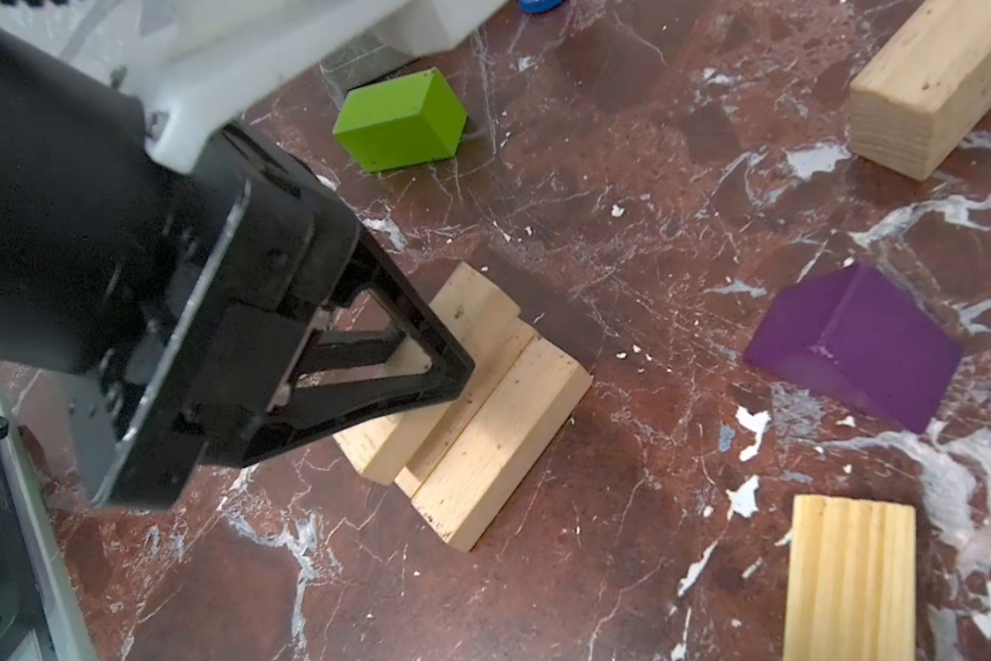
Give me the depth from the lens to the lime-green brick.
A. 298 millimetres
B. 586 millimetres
A.
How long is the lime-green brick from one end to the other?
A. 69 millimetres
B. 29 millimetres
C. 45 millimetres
A.
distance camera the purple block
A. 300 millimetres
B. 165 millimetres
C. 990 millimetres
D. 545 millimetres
B.
